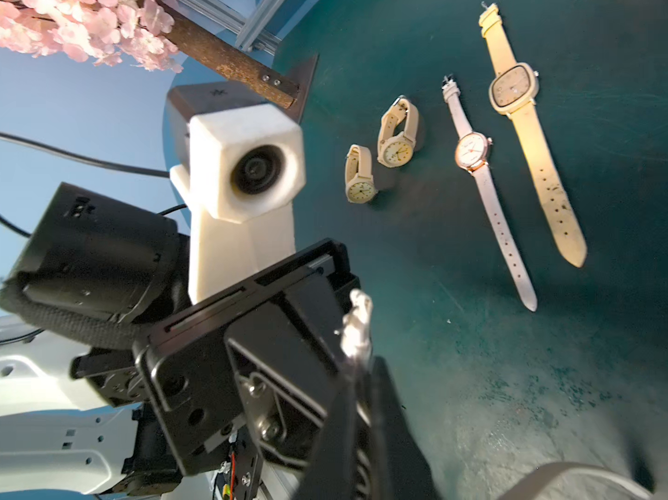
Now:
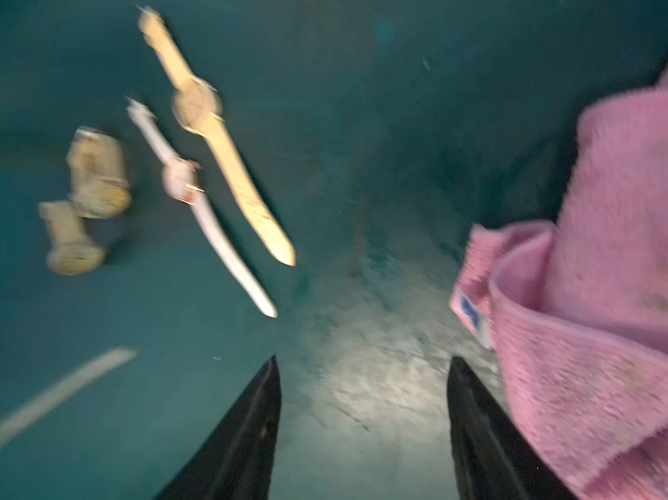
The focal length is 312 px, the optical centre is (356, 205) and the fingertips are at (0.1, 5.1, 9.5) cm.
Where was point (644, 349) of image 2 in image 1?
out of view
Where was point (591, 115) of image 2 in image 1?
out of view
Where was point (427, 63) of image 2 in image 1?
out of view
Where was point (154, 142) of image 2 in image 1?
[457, 116]
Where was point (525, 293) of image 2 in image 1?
out of view
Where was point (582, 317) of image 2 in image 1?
out of view
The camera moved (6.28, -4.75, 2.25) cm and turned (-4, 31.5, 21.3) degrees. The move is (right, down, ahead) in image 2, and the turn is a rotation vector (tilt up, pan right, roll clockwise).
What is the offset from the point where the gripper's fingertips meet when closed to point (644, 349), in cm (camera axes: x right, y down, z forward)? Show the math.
Match in image 1: out of view, so can't triangulate
Depth by eye ~ 10.9 cm
Right of the camera ~ 10.1 cm
Down from the camera ~ 4.7 cm
Offset = (right, down, depth) - fingertips = (10.1, 4.7, 10.9) - (0.1, 5.1, 9.5) = (10.0, -0.4, 1.4) cm
Between the fingers? no
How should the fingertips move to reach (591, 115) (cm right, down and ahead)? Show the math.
Match in image 1: out of view, so can't triangulate
Depth by eye ~ 13.5 cm
Right of the camera ~ 10.2 cm
Down from the camera ~ -3.6 cm
Offset = (right, down, depth) - fingertips = (10.2, -3.6, 13.5) - (0.1, 5.1, 9.5) = (10.1, -8.7, 4.0) cm
Between the fingers? no
